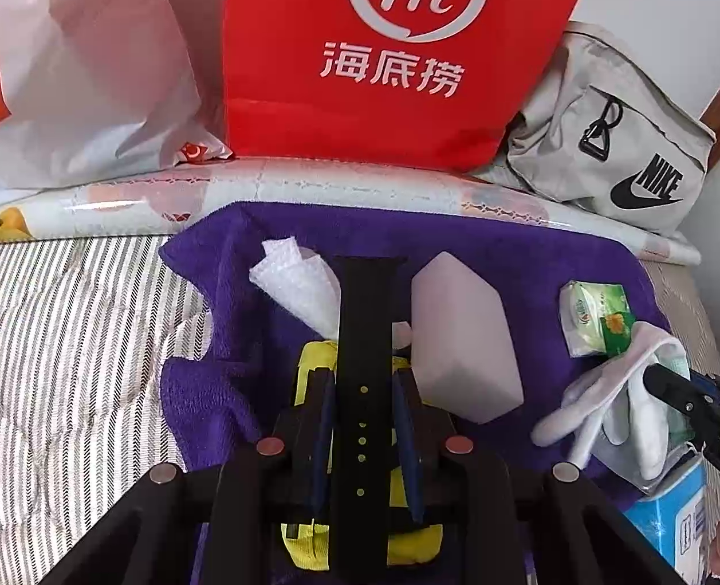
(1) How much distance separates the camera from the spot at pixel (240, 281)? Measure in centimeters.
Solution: Looks like 16.6 centimeters.
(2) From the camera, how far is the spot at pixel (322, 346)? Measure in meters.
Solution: It's 0.161 meters away.
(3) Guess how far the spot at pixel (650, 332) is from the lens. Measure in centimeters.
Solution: Roughly 15.0 centimeters.
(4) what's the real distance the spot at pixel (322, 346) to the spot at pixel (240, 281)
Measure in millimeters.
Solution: 51 millimeters
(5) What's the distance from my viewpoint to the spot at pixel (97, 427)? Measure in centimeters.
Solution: Close to 14.1 centimeters.
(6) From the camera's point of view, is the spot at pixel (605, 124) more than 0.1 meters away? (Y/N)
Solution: Y
